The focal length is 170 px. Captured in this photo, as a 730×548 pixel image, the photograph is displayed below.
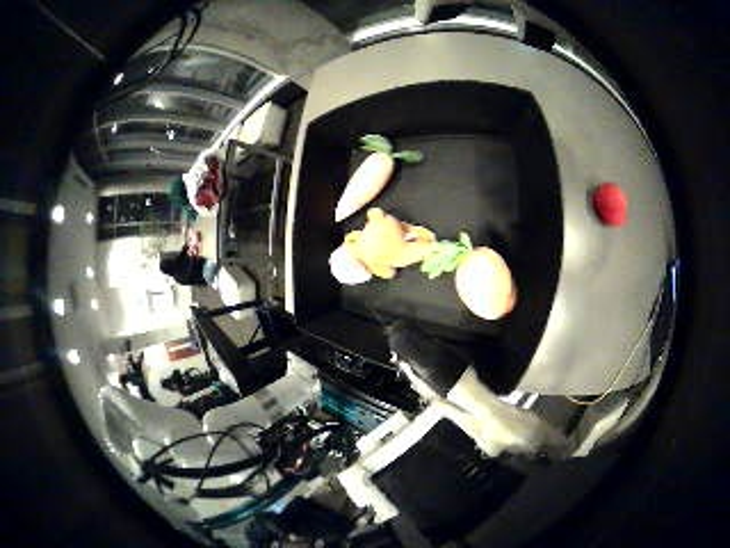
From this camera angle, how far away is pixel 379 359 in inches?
9.26

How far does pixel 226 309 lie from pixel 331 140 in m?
1.32

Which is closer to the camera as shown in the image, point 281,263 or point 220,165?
point 220,165

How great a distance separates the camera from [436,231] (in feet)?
0.97

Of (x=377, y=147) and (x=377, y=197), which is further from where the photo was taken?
(x=377, y=197)

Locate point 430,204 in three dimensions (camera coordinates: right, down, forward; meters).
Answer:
(0.126, -0.123, 0.295)

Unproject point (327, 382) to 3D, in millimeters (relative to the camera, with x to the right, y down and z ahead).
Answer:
(-96, 307, 412)

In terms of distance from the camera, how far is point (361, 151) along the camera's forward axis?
347 mm

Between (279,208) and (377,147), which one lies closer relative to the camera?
(377,147)

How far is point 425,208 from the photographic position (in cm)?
30.0

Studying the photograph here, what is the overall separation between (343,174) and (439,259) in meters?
0.28

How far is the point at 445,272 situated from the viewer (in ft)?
0.96

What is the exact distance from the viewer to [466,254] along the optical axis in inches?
8.78

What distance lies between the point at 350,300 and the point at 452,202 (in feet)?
0.99

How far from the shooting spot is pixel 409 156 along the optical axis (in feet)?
0.88

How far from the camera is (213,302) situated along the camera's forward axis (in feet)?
9.14

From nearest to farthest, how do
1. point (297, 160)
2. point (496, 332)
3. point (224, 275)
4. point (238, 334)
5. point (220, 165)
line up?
1. point (496, 332)
2. point (297, 160)
3. point (220, 165)
4. point (224, 275)
5. point (238, 334)

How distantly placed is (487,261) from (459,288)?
2.20 inches

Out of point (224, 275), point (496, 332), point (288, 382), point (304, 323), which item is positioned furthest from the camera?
point (224, 275)

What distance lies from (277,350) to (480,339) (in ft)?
2.34

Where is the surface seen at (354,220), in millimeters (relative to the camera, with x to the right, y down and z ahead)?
(-17, -112, 377)

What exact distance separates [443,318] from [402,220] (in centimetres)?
20.6

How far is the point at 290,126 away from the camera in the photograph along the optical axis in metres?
1.44
